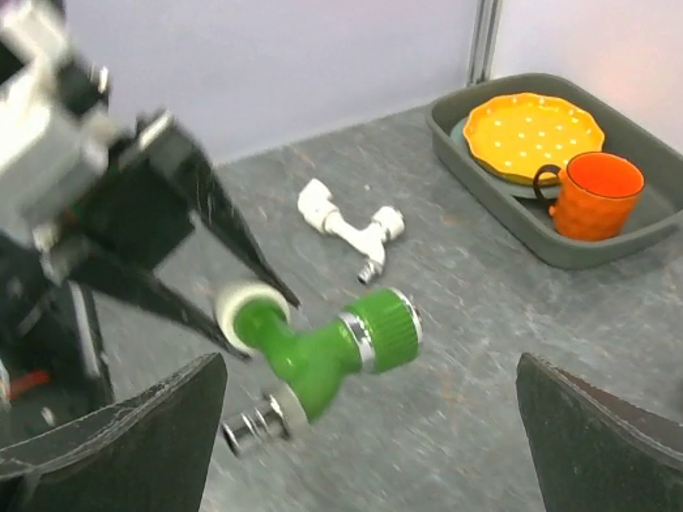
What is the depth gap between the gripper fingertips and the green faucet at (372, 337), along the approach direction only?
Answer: 54 mm
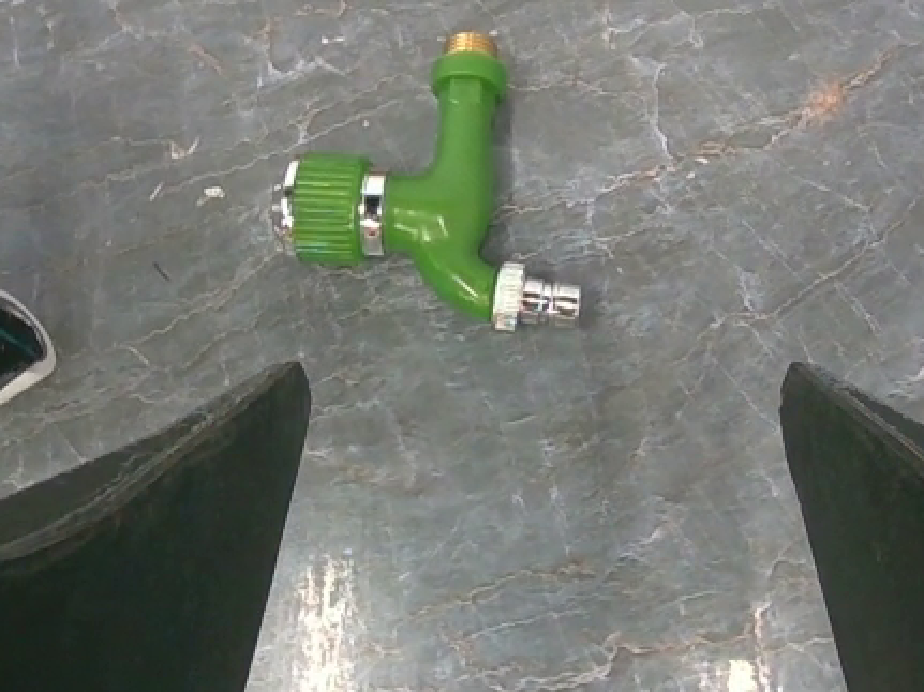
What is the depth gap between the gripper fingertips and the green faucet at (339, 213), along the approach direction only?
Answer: 109 mm
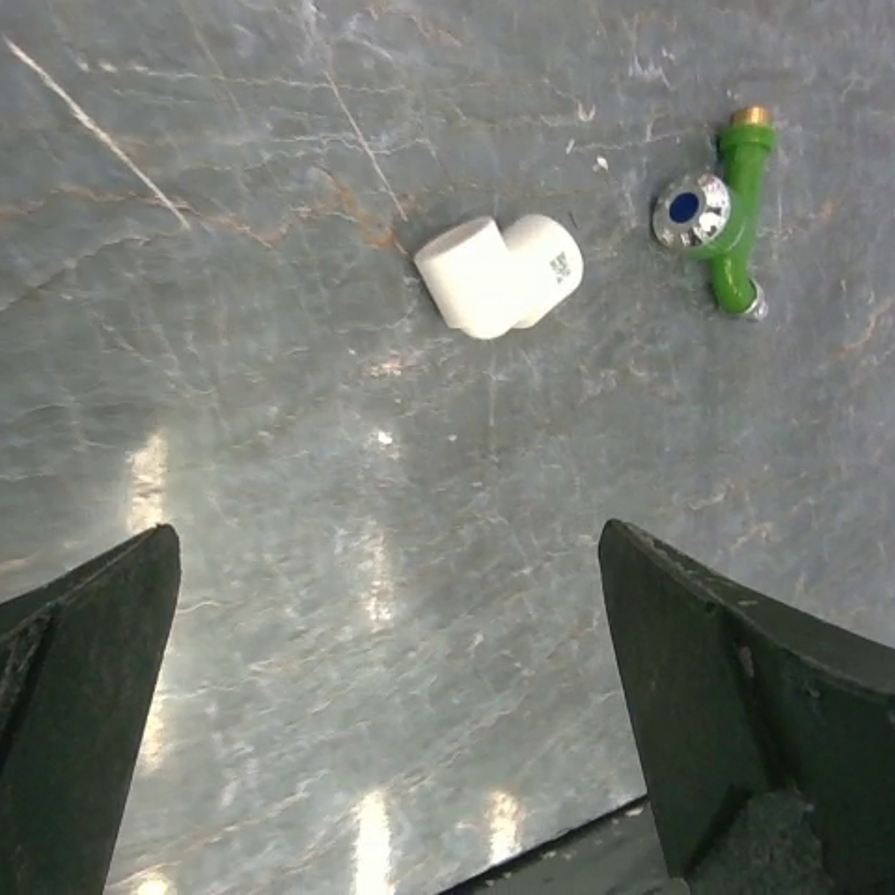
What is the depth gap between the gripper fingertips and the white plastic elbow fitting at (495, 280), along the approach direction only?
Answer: 141 mm
